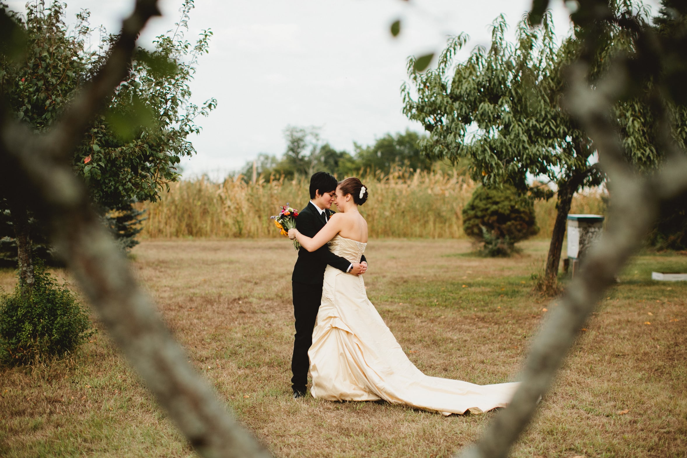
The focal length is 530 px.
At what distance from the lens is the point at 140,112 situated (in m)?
1.26

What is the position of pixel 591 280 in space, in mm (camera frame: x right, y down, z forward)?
(314, 66, 673)

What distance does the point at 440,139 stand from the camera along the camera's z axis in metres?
8.89

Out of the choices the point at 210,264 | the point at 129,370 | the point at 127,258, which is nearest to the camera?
the point at 127,258

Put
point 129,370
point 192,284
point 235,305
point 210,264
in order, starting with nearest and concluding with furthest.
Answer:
point 129,370 < point 235,305 < point 192,284 < point 210,264

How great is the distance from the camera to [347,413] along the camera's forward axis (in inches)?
181

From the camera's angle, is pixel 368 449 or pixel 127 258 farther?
pixel 368 449

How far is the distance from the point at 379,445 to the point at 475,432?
804 millimetres

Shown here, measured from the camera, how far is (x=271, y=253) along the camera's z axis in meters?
16.2

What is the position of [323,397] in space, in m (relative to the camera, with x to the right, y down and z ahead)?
(-0.19, 1.56, 4.91)

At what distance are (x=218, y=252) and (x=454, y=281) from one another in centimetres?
774

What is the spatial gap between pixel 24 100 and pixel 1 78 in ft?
3.29

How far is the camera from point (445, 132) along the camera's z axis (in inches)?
348

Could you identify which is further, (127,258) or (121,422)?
(121,422)

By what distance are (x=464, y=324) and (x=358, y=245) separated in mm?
3402

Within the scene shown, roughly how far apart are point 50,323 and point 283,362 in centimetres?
246

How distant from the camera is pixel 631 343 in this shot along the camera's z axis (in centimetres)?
663

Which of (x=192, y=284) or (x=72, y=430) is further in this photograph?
(x=192, y=284)

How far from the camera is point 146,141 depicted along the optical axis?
5151 millimetres

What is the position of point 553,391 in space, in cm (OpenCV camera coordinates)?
(196, 153, 497)

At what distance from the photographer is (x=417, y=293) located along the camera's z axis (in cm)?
1018

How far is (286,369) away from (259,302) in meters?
3.53

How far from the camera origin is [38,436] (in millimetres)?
4028
